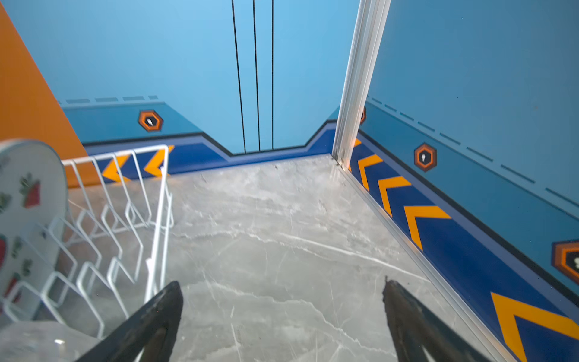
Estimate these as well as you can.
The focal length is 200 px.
The distance from the camera to pixel (360, 233) is 353 mm.
The distance from the camera to pixel (456, 101) is 296 mm.
The distance from the camera to pixel (278, 38) is 404 mm.
The distance from the camera to pixel (251, 257) is 310 mm.
